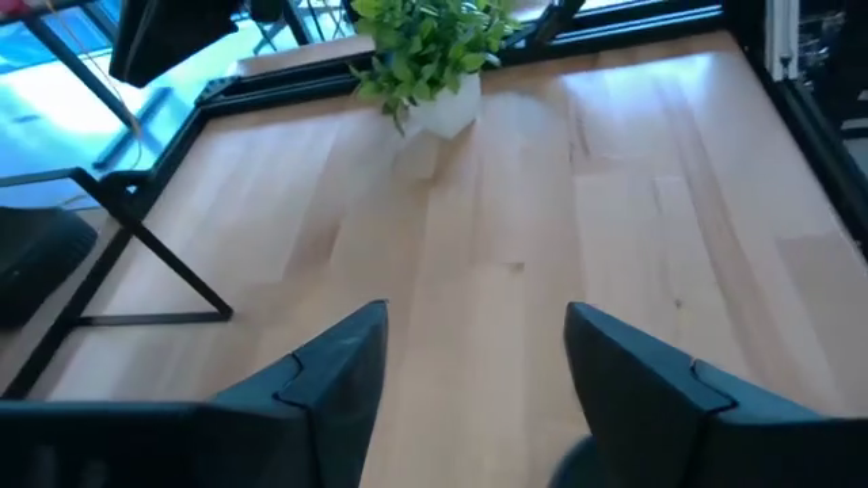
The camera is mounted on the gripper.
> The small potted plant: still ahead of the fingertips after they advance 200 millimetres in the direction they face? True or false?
True.
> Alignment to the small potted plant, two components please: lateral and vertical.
Left by 11 millimetres, up by 103 millimetres.
